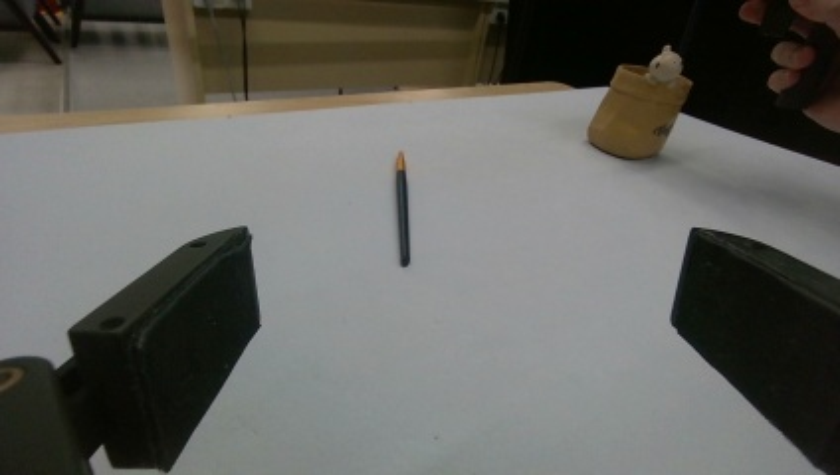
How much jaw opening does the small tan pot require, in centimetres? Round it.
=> 7 centimeters
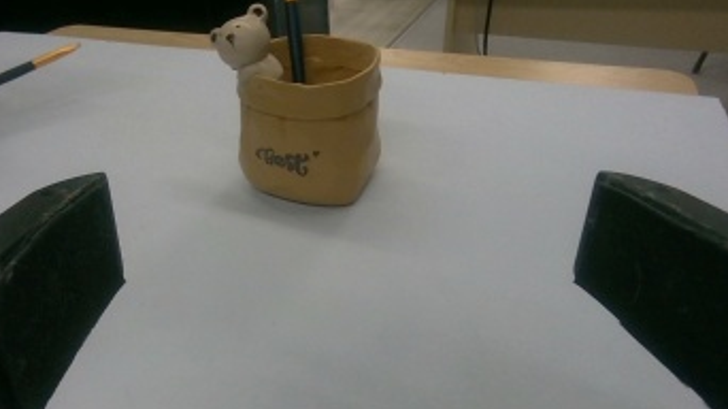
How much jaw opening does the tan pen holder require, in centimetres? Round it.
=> 7 centimeters
